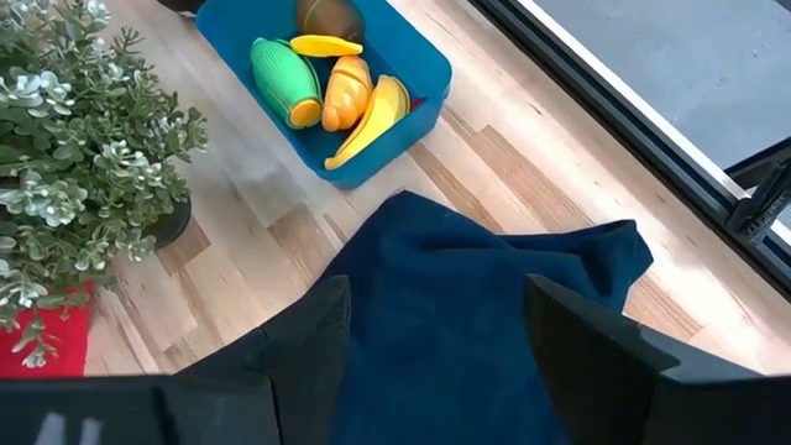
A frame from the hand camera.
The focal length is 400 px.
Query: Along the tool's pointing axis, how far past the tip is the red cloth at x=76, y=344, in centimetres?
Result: 16.6 cm
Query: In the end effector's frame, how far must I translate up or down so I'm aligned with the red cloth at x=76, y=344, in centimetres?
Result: 14.6 cm down
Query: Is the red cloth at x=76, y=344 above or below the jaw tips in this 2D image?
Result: below
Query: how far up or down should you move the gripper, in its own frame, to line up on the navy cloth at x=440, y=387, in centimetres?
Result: 16.0 cm down
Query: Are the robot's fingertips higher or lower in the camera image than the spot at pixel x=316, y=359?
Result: higher
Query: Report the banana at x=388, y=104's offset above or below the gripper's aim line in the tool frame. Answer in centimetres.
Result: 3.1 cm up
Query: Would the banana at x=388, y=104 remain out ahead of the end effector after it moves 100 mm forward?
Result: yes
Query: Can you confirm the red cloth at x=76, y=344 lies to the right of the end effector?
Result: no
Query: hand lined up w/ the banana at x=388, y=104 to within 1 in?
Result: no
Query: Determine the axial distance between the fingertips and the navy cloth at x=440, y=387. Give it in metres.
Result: 0.136 m
